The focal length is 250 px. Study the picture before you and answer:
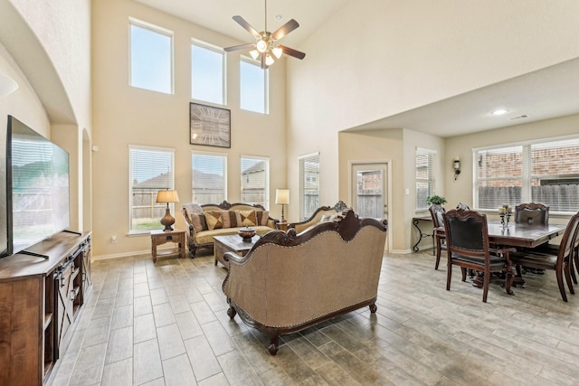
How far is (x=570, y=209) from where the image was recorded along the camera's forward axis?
450 centimetres

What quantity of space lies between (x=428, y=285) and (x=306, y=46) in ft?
20.2

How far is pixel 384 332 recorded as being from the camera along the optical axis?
2295 millimetres

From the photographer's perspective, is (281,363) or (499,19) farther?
(499,19)

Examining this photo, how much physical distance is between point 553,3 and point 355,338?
13.2 ft

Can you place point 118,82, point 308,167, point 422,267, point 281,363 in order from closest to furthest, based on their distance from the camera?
point 281,363
point 422,267
point 118,82
point 308,167

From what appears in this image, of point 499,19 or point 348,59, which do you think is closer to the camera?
point 499,19

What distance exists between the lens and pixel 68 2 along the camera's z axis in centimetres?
286

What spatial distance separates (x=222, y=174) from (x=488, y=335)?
5609 mm

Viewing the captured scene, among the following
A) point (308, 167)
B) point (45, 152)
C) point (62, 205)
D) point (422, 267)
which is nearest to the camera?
point (45, 152)

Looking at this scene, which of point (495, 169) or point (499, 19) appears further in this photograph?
point (495, 169)

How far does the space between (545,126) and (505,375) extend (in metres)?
5.08

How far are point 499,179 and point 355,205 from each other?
120 inches

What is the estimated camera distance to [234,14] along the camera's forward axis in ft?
18.4

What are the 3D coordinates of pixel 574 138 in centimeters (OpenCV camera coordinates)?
(498, -95, 440)

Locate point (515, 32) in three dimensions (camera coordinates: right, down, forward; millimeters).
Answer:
(2663, -1889, 2977)

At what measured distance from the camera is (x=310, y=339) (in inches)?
86.4

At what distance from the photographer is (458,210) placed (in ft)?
10.3

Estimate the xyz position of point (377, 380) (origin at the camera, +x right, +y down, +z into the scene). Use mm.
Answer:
(597, 1268, 1708)

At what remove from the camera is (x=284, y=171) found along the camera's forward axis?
286 inches

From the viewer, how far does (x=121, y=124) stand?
5129mm

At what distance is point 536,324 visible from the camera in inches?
94.9

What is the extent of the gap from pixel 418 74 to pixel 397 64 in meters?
0.50
